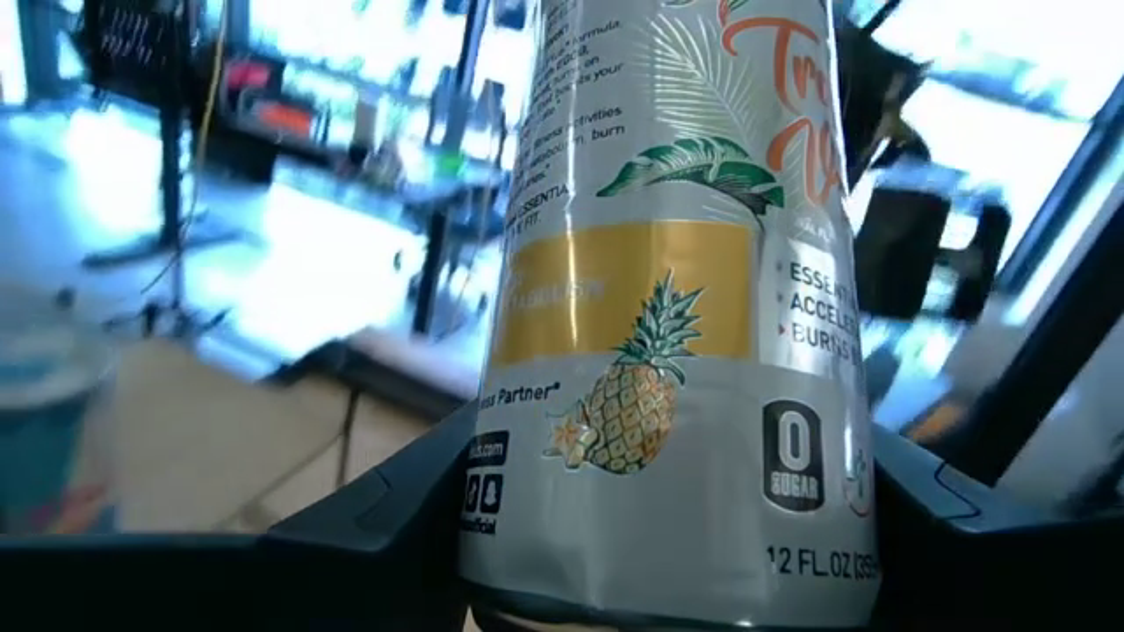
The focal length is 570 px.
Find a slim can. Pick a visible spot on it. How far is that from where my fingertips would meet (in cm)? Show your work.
Where the fingertips would meet: at (619, 421), depth ~ 11.0 cm
Slim can: at (670, 508), depth ~ 6.2 cm
Forward = object depth - fingertip depth = 6.2 - 11.0 = -4.8 cm
Right of the fingertips ~ 0.1 cm
Down from the fingertips ~ 0.1 cm
Distance = sqrt(forward**2 + right**2 + down**2) = sqrt((-4.8)**2 + 0.1**2 + 0.1**2) = 4.8 cm
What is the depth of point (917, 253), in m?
0.242
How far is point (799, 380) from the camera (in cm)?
6.8
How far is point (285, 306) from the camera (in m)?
2.567
